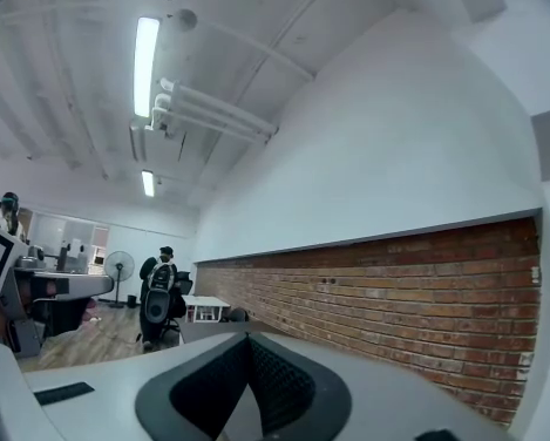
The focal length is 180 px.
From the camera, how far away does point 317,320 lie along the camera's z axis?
1085 mm

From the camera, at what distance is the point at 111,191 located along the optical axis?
350.6cm

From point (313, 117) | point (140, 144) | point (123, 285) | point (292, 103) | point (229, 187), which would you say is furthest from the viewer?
point (123, 285)

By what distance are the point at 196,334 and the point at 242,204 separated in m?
1.615

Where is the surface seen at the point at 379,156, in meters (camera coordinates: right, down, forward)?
(0.558, -0.348, 0.878)

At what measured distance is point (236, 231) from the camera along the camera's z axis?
222.9 cm

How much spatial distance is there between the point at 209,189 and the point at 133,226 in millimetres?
2269

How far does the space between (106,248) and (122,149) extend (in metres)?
2.464

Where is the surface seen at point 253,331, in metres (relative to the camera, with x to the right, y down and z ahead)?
(-0.155, 0.876, 1.232)

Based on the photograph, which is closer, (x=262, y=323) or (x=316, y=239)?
(x=316, y=239)

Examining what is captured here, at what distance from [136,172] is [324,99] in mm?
4053

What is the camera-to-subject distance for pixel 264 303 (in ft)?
5.259

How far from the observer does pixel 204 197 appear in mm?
4076

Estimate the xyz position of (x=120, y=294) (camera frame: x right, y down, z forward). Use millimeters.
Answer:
(-3727, 1724, 3105)

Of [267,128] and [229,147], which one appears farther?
[229,147]

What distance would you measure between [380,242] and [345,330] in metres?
0.549

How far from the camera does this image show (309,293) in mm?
1213

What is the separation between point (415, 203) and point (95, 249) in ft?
18.324

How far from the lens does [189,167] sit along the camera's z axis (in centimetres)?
298.1

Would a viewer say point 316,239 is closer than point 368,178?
No

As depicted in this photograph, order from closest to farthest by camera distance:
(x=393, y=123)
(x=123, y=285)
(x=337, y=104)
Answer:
(x=393, y=123)
(x=337, y=104)
(x=123, y=285)

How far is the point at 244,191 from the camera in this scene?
2282 millimetres

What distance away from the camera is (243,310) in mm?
1822
